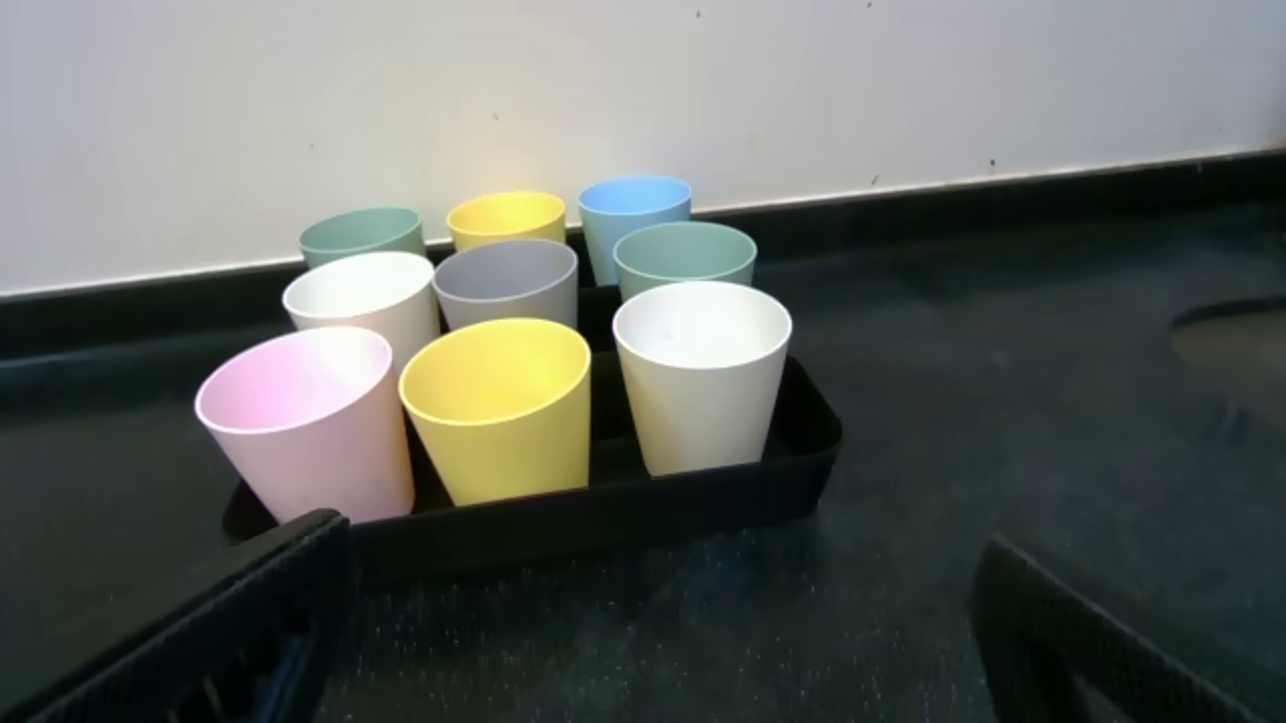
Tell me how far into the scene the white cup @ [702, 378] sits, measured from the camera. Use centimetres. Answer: 25.0 centimetres
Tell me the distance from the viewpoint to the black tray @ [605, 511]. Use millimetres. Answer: 266 millimetres
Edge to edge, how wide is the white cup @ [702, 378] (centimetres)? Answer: 6.4 centimetres
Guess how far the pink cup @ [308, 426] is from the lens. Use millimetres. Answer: 232 millimetres
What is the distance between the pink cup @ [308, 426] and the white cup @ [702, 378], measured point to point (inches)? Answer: 5.7 inches
